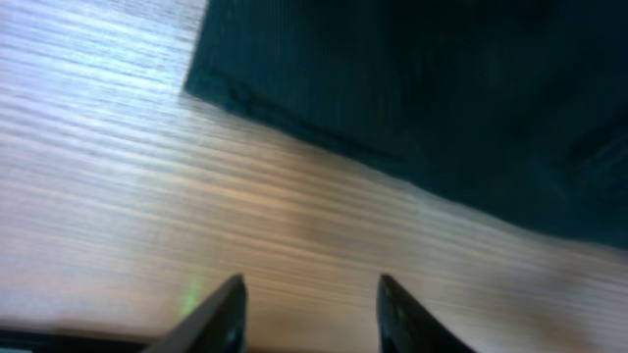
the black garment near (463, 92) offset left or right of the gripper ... right by 0.04 metres
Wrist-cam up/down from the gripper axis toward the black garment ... up
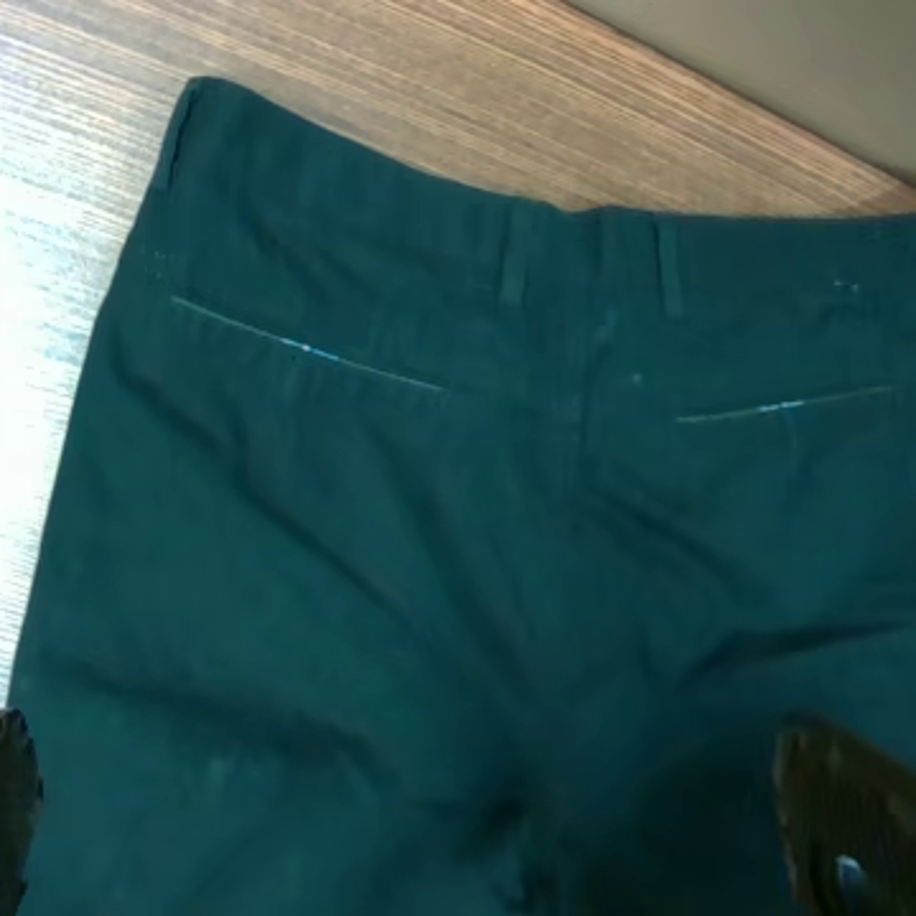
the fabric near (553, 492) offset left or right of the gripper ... right by 0.07 metres
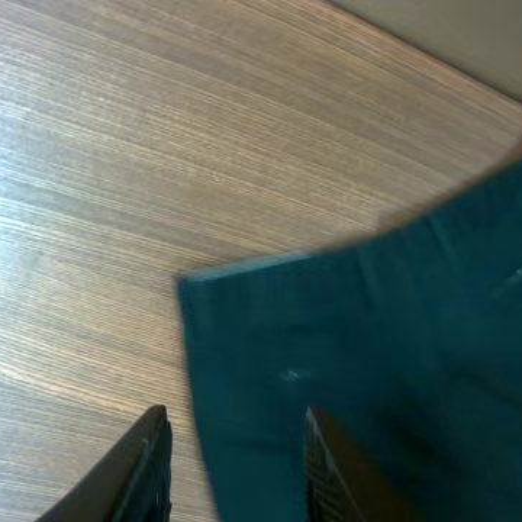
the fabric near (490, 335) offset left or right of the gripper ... right by 0.23 metres
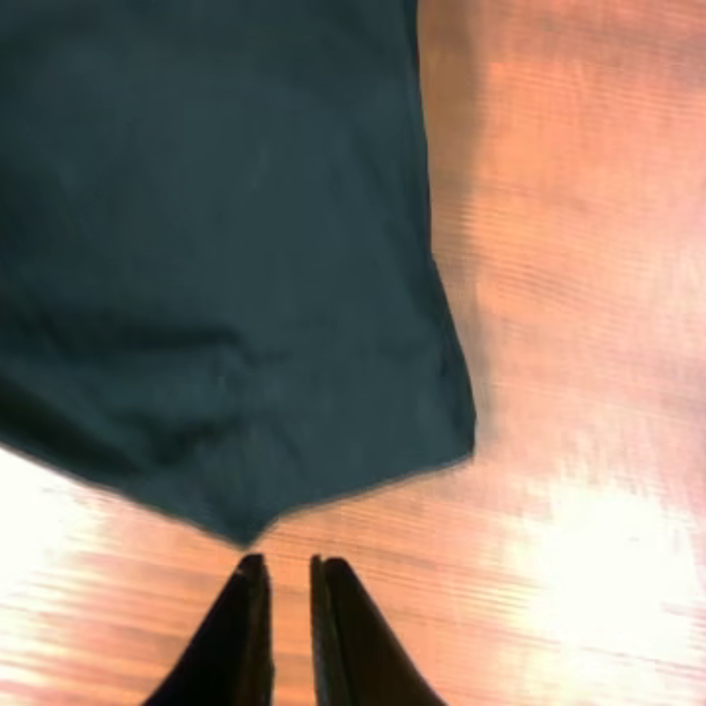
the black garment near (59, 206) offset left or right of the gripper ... left by 0.10 metres
